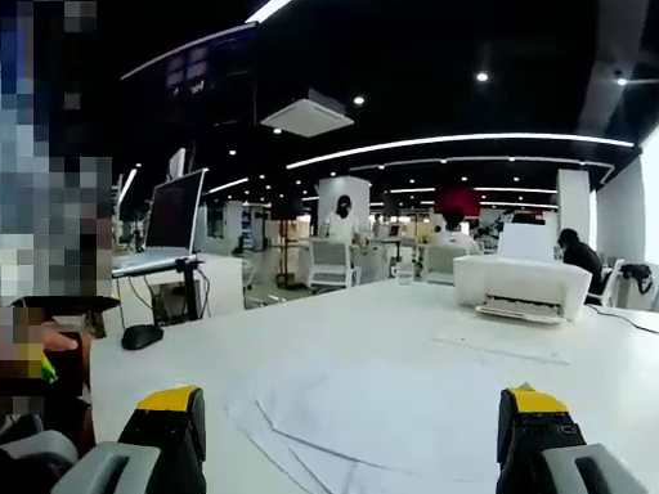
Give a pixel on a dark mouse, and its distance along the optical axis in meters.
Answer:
[139,336], 0.399 meters

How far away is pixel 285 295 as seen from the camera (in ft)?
13.301

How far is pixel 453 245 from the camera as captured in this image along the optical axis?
2.423 metres

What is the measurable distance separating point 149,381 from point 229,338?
20.2cm

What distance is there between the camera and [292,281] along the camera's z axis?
4.968 metres

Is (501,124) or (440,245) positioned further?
(501,124)

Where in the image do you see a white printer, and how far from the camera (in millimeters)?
(521, 286), 613 millimeters

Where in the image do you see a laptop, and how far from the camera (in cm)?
(174, 221), 71.3 cm

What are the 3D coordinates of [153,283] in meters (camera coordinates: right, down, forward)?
(-1.193, 0.218, 1.543)

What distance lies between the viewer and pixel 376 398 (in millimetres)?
294

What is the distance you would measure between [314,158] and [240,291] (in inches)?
139.23

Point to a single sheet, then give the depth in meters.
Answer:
[415, 411], 0.258 meters

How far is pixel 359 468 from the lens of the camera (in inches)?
6.88

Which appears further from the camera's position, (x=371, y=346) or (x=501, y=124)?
(x=501, y=124)

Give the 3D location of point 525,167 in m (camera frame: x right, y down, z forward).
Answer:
(3.895, -1.713, 4.262)

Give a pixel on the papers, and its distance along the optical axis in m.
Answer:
[389,440], 0.211 m

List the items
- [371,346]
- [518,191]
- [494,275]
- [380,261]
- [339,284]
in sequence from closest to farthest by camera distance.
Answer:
[371,346]
[494,275]
[339,284]
[380,261]
[518,191]

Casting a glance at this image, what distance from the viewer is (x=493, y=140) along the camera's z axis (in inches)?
153.41

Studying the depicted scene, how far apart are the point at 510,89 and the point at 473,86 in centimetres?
49.1

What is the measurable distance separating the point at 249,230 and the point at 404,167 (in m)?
3.253

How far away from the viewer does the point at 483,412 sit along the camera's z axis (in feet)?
0.769

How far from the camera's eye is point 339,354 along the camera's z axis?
429 millimetres
